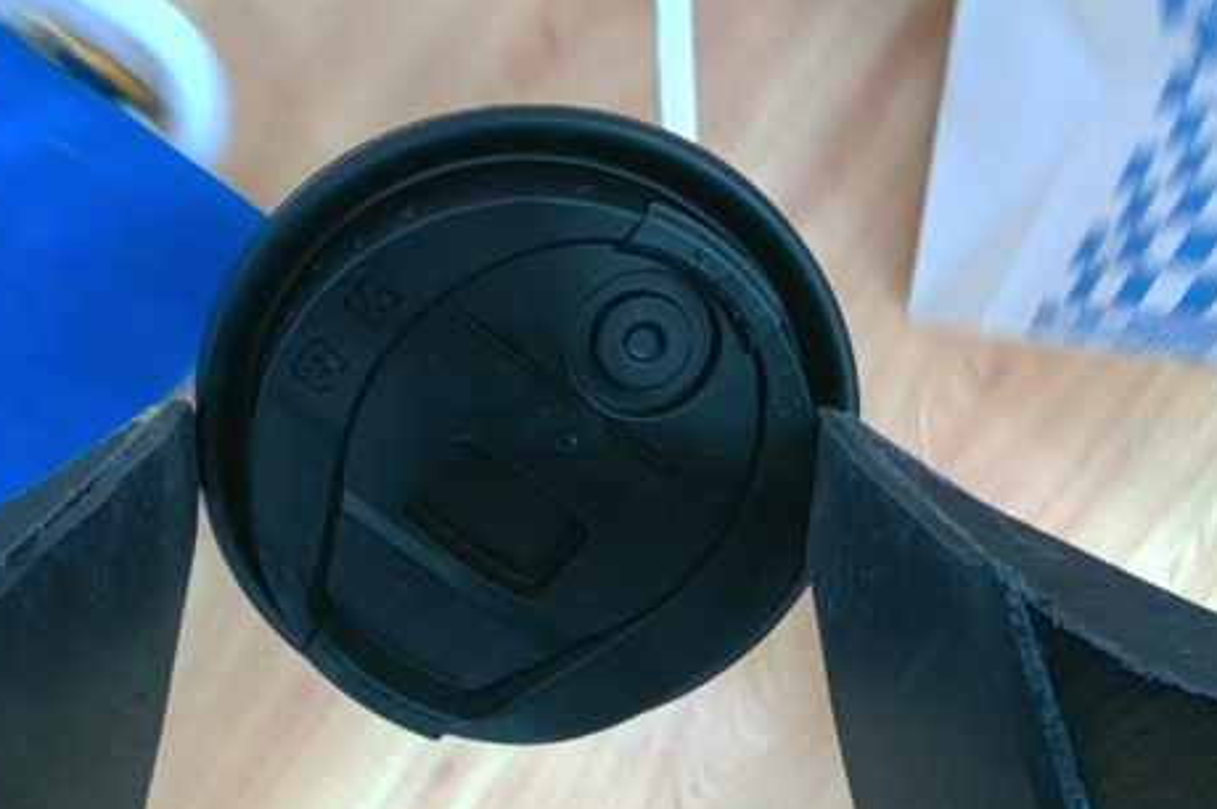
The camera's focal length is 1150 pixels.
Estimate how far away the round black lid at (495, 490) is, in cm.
14.7
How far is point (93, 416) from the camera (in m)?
0.31
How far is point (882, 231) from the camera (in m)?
0.41
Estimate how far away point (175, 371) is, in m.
0.32
